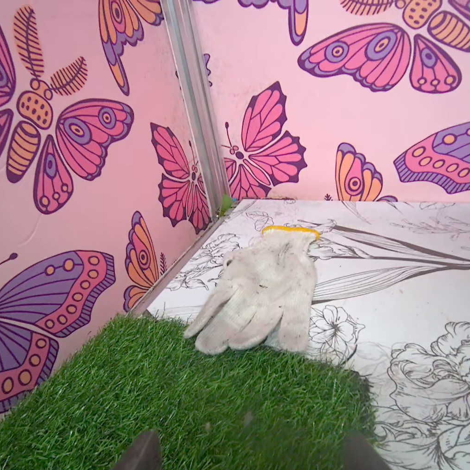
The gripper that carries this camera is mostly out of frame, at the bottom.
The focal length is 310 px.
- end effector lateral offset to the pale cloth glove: right by 11 millimeters
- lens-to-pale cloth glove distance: 337 millimeters
